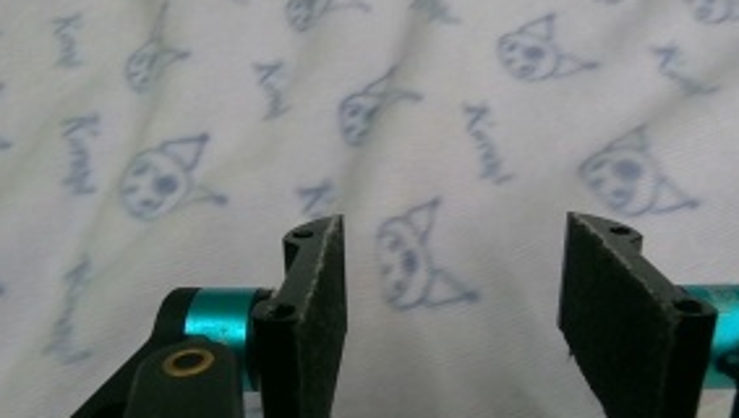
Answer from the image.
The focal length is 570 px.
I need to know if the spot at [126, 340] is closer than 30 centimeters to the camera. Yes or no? Yes.
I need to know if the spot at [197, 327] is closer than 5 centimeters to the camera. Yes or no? No.
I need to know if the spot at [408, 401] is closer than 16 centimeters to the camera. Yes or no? Yes.
